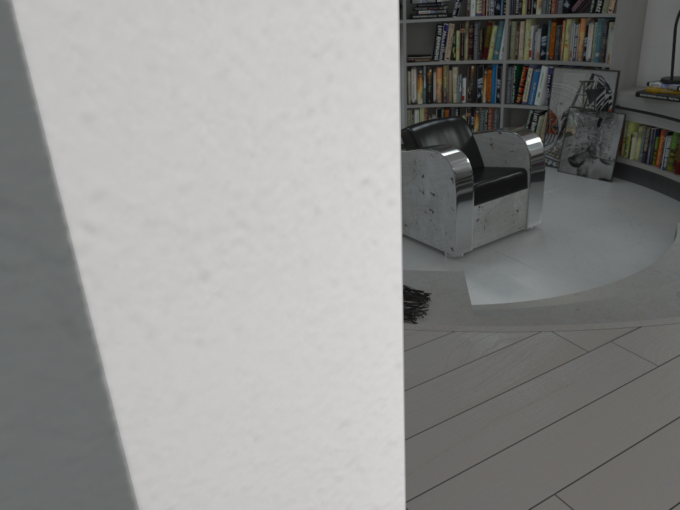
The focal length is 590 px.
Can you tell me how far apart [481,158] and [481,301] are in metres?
1.32

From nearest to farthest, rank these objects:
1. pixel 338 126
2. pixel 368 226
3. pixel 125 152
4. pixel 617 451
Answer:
pixel 125 152
pixel 338 126
pixel 368 226
pixel 617 451

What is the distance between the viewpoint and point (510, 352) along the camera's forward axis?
1.48 meters

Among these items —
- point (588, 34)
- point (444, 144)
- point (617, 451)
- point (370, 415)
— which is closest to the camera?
point (370, 415)

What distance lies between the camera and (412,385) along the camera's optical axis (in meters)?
1.38

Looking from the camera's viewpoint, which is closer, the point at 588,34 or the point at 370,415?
the point at 370,415

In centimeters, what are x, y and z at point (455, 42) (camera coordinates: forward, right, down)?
(542, 107, -179)

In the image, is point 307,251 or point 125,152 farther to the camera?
point 307,251

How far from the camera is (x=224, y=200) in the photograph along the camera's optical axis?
0.26 meters

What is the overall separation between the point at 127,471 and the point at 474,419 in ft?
3.59

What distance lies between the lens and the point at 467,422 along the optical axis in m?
1.25

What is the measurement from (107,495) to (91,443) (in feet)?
0.10

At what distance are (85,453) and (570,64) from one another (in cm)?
537

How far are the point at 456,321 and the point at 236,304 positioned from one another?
5.75 ft

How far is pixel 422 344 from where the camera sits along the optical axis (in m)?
1.53

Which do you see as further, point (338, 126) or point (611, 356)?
point (611, 356)

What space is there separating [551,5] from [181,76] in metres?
5.45

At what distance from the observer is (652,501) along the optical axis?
1.04 m

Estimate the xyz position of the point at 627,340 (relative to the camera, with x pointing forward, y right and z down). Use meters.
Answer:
(1.50, 0.74, 0.26)

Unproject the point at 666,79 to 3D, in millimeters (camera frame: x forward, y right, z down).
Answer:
(4341, 2407, -1165)

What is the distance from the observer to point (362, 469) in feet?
1.18

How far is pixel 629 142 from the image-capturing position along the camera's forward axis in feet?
15.7

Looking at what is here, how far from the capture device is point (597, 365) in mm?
1413
